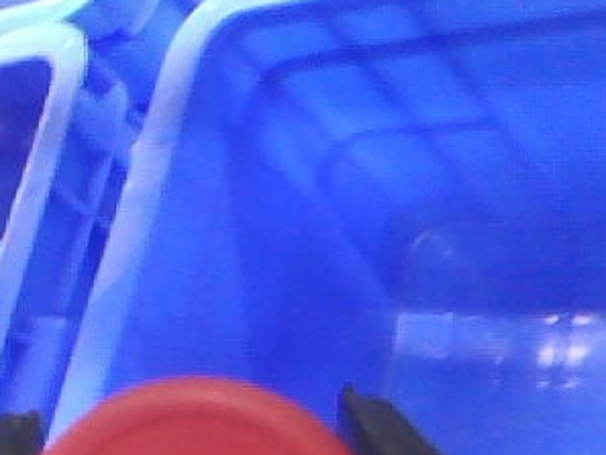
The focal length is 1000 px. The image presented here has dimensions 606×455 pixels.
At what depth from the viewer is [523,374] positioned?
1.308 ft

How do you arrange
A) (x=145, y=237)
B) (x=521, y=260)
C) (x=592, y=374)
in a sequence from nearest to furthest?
(x=145, y=237)
(x=592, y=374)
(x=521, y=260)

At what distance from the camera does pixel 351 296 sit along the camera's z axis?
1.338 feet

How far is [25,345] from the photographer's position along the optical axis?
32.9cm

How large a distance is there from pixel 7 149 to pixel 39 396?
176 mm

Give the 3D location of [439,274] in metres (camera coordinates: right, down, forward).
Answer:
(0.056, 0.020, 0.433)

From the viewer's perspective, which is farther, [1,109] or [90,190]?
[1,109]

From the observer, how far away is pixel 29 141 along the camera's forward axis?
0.45 m

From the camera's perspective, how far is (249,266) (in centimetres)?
34.8

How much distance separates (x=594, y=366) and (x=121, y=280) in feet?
0.61

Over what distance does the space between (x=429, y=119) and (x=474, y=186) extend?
0.05 meters

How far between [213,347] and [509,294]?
14.0 centimetres

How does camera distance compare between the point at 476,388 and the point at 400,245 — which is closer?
the point at 476,388

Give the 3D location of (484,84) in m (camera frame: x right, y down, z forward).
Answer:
(0.058, -0.047, 0.338)

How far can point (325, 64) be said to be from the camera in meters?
0.34

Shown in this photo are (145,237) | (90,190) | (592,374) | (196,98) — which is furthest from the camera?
(592,374)

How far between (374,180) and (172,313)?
12.6 centimetres

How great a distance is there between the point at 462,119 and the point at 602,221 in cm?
8.4

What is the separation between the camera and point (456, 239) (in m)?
0.43

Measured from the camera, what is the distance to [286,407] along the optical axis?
105mm

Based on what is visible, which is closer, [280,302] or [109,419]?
[109,419]

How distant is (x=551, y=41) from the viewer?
311 millimetres

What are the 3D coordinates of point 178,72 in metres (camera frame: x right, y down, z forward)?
(-0.041, -0.052, 0.332)
